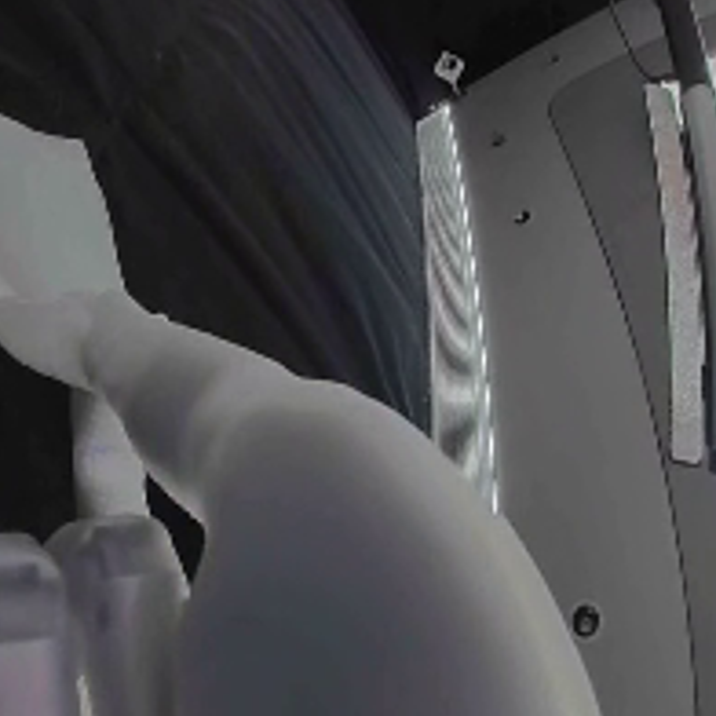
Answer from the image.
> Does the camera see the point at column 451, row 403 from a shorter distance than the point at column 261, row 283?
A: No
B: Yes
A
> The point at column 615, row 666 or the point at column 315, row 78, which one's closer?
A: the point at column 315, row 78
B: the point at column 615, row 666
B
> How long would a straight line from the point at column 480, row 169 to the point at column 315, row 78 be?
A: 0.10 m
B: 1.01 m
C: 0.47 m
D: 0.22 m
B
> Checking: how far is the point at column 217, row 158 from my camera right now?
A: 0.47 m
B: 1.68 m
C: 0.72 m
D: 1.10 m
D
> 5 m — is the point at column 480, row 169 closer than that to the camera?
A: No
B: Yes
B
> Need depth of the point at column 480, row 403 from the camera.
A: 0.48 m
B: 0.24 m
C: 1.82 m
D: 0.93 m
C
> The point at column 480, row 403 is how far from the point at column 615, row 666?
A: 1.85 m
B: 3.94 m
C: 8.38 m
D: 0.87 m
D
